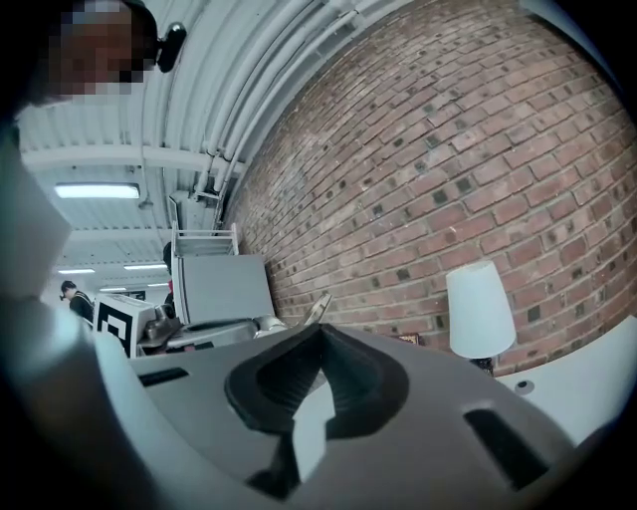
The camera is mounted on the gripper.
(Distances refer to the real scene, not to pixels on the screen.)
<question>Distance of the spot at (269, 220) relative to the spot at (253, 216)? A rough figure will do. Reply in plain English.</question>
<answer>Just about 33 cm.</answer>
<question>I'm trying to figure out if the spot at (283, 231) or the spot at (402, 169) is closer to the camera. Which? Reply in plain English.</question>
<answer>It's the spot at (402, 169).</answer>
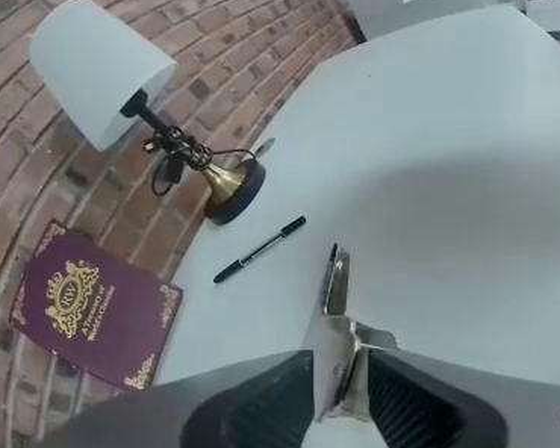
<question>Distance of the spot at (280, 335) relative to the spot at (191, 359)? A rough figure will do. Reply in plain English.</question>
<answer>Just about 14 cm.</answer>
<question>I'm trying to figure out if the spot at (238, 108) or the spot at (280, 335) is closer to the camera. Which? Reply in plain English.</question>
<answer>It's the spot at (280, 335).</answer>
